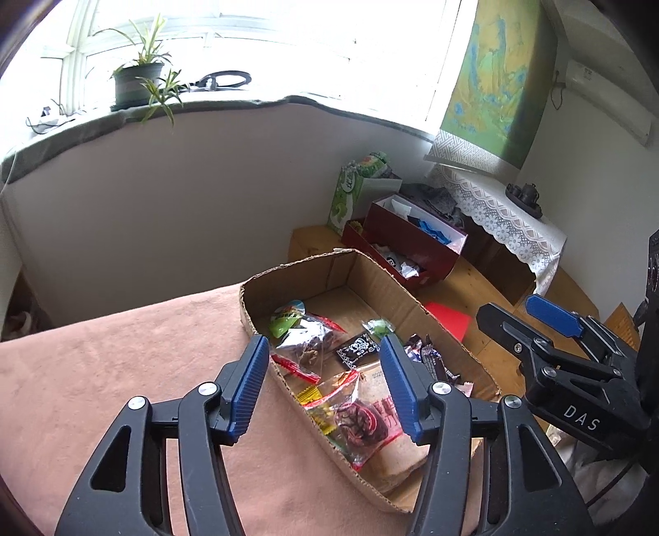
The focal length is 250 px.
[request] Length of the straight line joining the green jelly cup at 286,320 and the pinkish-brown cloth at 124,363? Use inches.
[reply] Approx. 7.7 inches
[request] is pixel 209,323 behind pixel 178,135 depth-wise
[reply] No
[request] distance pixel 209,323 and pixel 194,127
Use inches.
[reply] Approx. 19.4 inches
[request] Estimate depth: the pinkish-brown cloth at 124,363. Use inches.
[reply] Approx. 7.8 inches
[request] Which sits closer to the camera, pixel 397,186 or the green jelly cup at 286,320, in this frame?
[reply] The green jelly cup at 286,320
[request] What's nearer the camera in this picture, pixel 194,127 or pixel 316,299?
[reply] Pixel 316,299
